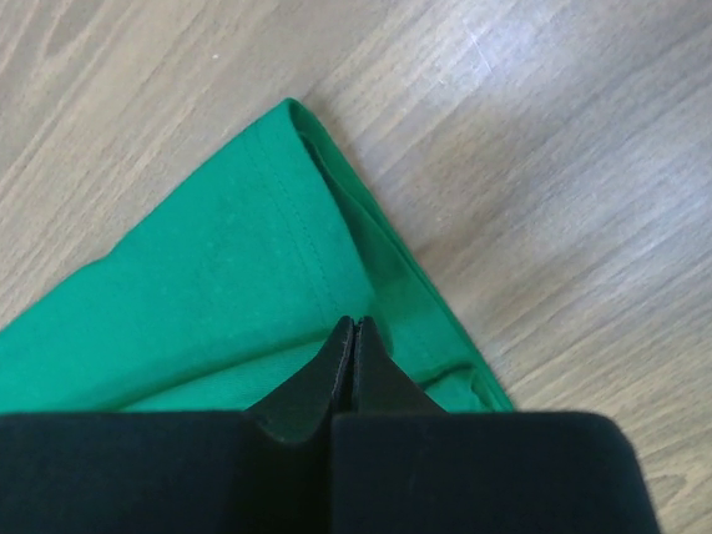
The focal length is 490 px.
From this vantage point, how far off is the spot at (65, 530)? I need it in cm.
about 3 cm
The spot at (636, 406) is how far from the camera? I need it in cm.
about 18 cm
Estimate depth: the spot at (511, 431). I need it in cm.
about 3 cm
